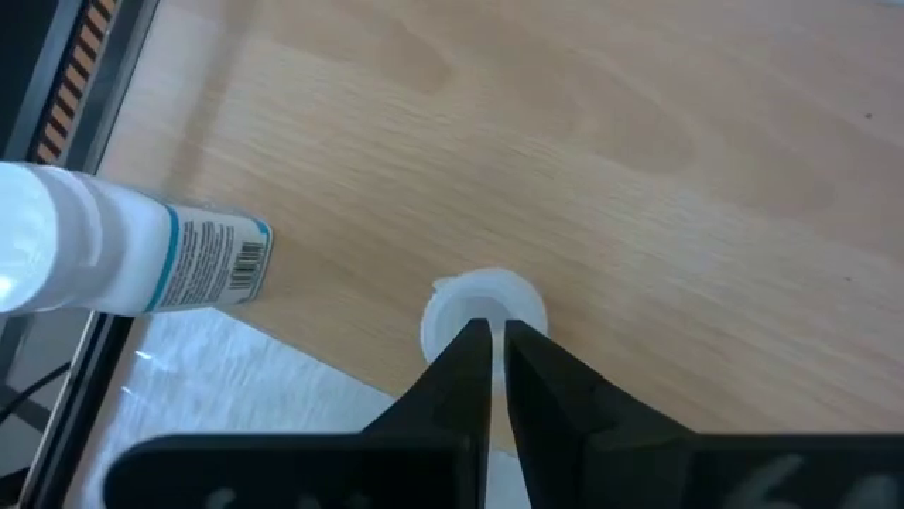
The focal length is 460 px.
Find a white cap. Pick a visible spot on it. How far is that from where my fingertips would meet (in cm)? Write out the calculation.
Where the fingertips would meet: pixel (498, 339), depth ≈ 11.0 cm
White cap: pixel (38, 217), depth ≈ 11.3 cm
Forward = object depth - fingertip depth = 11.3 - 11.0 = 0.3 cm
Right of the fingertips ≈ -11.4 cm
Down from the fingertips ≈ -3.0 cm
Straight-line distance = √(forward² + right² + down²) = √(0.3² + (-11.4)² + (-3.0)²) = 11.8 cm
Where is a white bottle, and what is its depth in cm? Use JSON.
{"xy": [110, 252], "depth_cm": 12.5}
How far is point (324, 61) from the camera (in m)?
0.20
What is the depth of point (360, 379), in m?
0.20
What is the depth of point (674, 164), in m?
0.17
